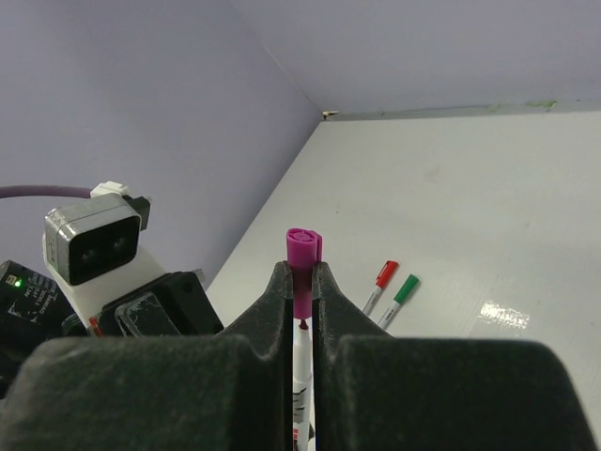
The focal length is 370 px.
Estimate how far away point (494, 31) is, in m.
0.475
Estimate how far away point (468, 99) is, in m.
0.598
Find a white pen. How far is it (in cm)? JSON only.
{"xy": [385, 276], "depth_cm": 50.3}
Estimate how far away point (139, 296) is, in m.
0.212
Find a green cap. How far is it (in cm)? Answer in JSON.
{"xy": [411, 281], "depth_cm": 47.4}
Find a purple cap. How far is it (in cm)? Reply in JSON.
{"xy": [303, 243], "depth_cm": 13.6}
